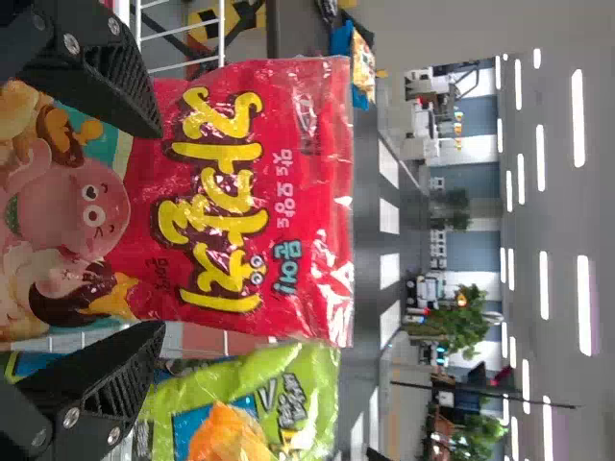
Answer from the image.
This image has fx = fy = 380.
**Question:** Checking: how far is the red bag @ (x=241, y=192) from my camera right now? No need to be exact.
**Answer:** 20 centimeters

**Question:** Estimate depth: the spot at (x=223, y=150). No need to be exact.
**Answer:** 20 centimeters

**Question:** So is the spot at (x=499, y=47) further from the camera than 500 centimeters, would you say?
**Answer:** No

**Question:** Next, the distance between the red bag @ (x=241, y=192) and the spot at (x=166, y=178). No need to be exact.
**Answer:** 4 centimeters

